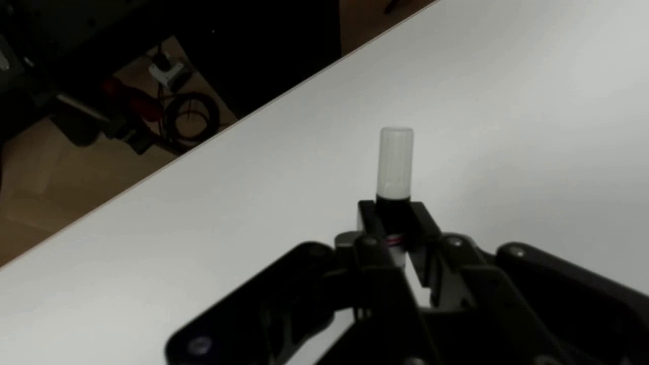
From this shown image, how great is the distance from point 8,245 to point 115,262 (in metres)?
1.177

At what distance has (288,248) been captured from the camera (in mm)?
272

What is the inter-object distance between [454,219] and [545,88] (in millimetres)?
122

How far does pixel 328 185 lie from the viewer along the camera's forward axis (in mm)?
278

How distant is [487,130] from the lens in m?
0.277

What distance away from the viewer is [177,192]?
285mm

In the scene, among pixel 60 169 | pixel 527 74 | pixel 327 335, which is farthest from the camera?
pixel 60 169

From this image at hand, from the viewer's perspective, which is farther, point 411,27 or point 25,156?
point 25,156

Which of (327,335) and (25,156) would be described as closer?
(327,335)

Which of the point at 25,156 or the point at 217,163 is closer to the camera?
the point at 217,163

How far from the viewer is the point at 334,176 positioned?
0.915 feet

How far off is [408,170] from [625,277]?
20.6 cm

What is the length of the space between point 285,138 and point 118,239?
14.7 cm

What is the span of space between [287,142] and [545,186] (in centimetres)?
19.1

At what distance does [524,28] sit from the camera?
28.7cm

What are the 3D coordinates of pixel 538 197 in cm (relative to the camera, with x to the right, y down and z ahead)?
(15.1, 0.9, 26.5)

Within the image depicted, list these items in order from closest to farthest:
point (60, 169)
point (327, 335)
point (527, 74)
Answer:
point (327, 335) → point (527, 74) → point (60, 169)

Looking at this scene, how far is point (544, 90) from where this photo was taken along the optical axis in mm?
278

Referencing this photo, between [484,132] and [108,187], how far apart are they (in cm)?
117.0

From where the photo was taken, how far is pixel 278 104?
29.0 centimetres

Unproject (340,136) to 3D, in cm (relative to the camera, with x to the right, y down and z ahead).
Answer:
(1.1, -3.7, 28.4)

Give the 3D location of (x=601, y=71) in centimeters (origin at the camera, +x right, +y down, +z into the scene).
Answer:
(20.4, -8.4, 27.8)

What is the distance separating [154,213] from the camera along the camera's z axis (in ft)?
0.928
